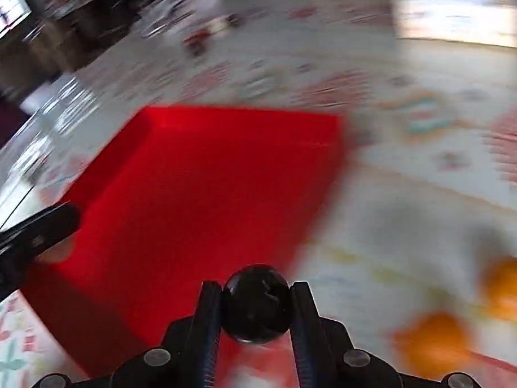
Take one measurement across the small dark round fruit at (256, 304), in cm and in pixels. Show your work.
Actual size ≈ 2.7 cm
Opposite edges: (256, 265), (256, 344)
Size in the image = 344 − 265 = 79 px
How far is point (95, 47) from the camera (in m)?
3.65
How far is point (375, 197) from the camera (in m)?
0.22
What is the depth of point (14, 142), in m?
0.61
